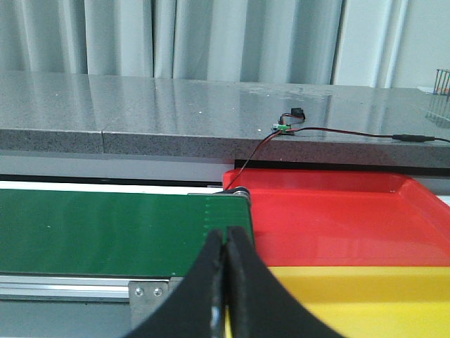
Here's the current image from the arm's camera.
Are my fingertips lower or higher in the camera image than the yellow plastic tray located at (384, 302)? higher
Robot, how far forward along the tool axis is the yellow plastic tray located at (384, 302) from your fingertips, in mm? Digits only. 189
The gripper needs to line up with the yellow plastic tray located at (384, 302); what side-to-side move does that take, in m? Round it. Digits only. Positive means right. 0.16
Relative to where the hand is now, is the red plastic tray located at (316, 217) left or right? right
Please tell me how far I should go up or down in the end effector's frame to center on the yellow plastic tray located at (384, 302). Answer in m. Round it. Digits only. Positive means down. 0.19
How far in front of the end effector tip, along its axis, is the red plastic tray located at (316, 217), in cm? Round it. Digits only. 36
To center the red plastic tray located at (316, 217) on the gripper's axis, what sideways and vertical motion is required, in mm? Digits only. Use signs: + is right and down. (135, 192)
